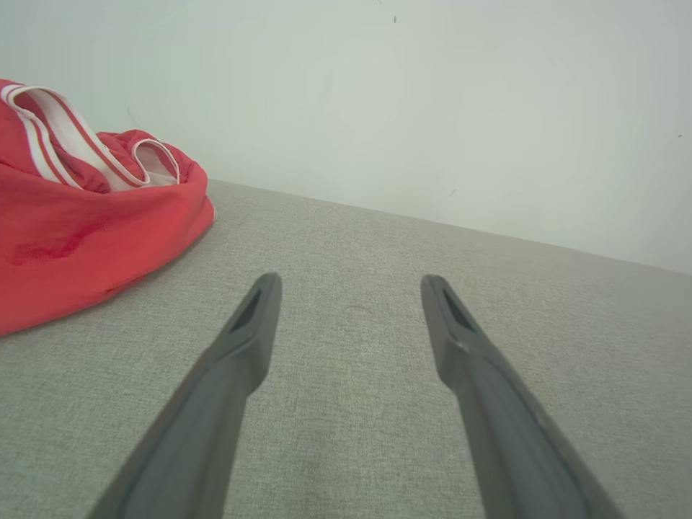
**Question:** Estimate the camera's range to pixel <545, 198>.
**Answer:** 690 millimeters

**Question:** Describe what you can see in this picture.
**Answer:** A crumpled red garment with white-and-red striped trim lies at the left on a grey fabric-like surface in front of a plain pale wall, with two grey gripper fingers open in the foreground.

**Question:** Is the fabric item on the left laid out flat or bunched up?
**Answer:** It is bunched up and crumpled, with its striped trim folded over.

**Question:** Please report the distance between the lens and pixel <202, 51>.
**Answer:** 555 millimeters

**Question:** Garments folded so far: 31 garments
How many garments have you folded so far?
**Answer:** 31 garments

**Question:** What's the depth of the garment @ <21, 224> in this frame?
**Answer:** 223 millimeters

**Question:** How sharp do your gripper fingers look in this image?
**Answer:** Slightly blurry and out of focus

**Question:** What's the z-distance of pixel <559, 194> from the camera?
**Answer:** 688 millimeters

